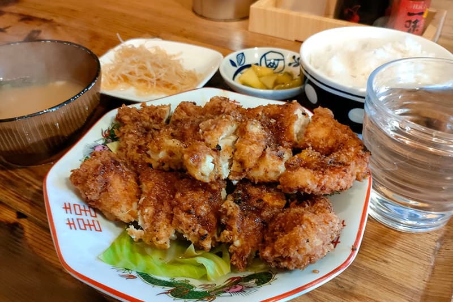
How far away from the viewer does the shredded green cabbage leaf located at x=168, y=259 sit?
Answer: 32 centimeters
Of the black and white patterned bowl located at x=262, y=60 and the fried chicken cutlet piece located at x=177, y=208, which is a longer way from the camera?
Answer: the black and white patterned bowl
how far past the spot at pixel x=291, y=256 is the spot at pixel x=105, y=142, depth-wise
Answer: 8 centimeters
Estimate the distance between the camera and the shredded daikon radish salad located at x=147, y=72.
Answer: 50 centimeters
